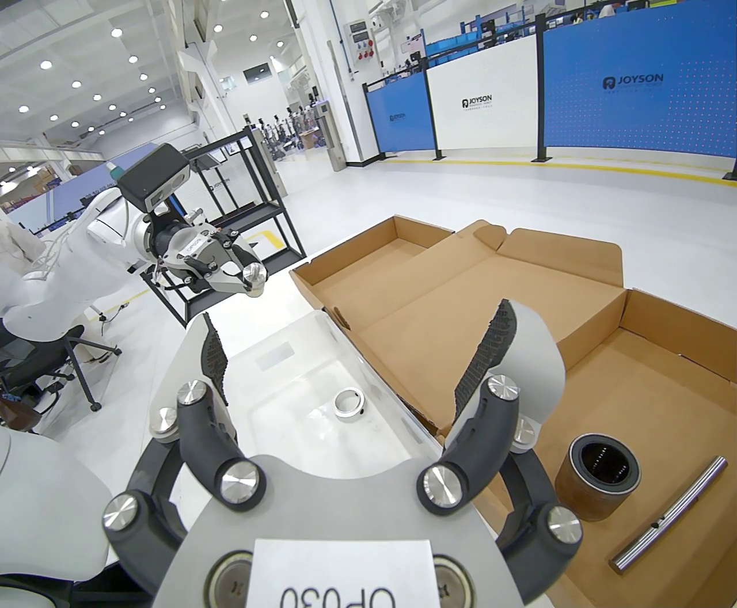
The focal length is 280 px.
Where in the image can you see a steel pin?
(668, 515)

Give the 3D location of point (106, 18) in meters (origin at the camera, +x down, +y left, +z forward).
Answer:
(-3.789, 3.246, 3.312)

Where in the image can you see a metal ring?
(347,402)

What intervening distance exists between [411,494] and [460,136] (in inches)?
163.47

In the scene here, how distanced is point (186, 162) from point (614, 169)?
303.8 centimetres

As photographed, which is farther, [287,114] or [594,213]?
[287,114]

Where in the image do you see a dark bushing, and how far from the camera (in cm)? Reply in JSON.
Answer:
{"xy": [601, 475], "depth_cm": 22.0}

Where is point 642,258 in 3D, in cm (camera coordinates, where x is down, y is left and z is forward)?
(-20.3, -150.2, 129.6)

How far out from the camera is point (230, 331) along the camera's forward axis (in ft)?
2.190

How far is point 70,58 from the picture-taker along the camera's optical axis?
141.97 inches

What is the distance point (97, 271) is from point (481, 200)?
261.3 cm

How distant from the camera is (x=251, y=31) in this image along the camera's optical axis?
4.718 meters

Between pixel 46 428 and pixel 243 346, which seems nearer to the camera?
pixel 243 346

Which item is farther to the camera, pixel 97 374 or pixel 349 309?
pixel 97 374

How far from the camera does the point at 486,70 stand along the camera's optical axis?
2713 mm

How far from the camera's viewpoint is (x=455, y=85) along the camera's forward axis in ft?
10.075

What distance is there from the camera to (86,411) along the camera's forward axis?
1836 millimetres

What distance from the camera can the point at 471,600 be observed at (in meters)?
0.045

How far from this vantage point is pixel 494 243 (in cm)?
51.2

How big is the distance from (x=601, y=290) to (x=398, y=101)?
4.481m
